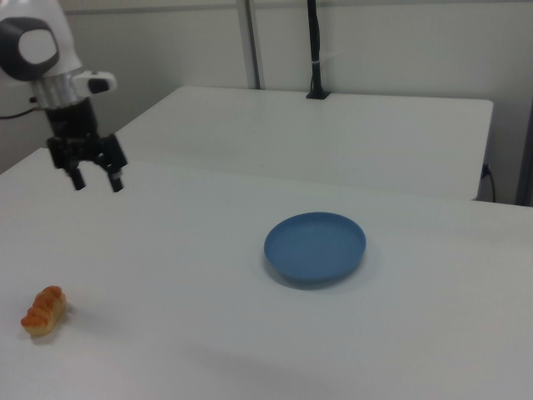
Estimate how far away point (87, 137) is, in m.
0.857
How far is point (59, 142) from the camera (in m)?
0.903
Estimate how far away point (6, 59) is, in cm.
69.1
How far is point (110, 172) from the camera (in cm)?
87.4
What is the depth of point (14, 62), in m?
0.698
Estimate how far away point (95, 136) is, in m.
0.863
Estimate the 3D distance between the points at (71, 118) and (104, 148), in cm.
7.0
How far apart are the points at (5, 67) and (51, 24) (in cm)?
11.6
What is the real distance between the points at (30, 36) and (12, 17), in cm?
3.4
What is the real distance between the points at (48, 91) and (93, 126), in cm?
9.1
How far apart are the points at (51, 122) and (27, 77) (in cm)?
12.6
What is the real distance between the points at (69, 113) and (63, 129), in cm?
2.9
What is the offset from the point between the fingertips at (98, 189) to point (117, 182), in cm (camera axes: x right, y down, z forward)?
4.6, -1.1, -3.6
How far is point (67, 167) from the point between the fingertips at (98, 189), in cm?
6.7
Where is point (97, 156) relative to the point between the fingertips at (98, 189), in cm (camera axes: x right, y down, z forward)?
1.1, -5.7, -4.2
